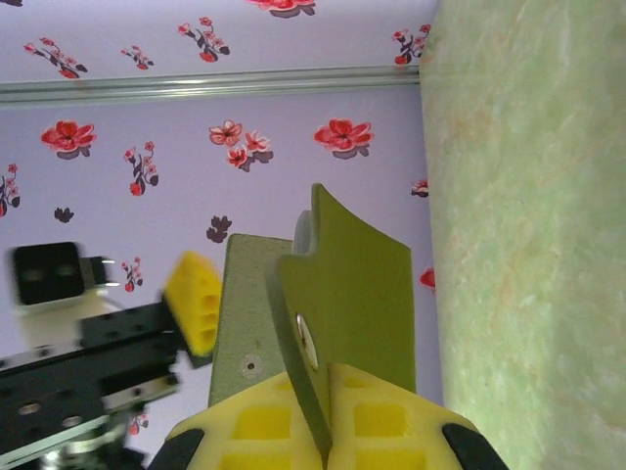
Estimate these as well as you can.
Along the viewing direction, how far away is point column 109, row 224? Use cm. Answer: ~77 centimetres
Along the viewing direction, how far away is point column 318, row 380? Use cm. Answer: ~7 centimetres
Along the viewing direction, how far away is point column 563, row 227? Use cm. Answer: ~28 centimetres
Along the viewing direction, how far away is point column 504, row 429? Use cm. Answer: ~38 centimetres
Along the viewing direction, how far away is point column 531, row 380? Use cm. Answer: ~33 centimetres
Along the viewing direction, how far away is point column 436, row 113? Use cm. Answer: ~59 centimetres
